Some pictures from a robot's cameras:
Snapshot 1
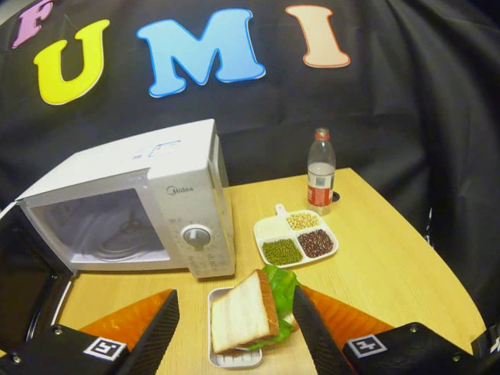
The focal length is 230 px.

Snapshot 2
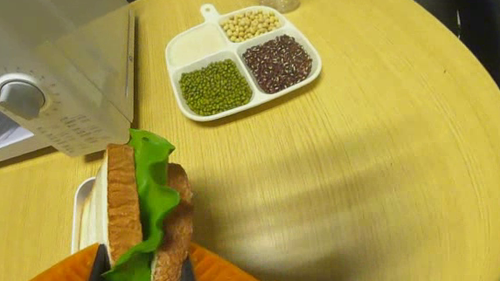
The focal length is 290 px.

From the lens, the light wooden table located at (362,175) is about 22 cm away.
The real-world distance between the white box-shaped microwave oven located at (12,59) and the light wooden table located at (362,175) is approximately 28 cm.
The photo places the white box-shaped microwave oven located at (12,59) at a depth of 13 cm.
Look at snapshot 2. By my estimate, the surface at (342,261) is 18 cm from the camera.
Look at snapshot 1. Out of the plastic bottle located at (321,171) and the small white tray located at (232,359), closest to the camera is the small white tray.
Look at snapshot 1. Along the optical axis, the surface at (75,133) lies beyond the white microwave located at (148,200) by 22 cm.
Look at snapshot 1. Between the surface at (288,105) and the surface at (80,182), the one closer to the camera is the surface at (80,182).
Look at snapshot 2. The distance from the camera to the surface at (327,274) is 18 cm.
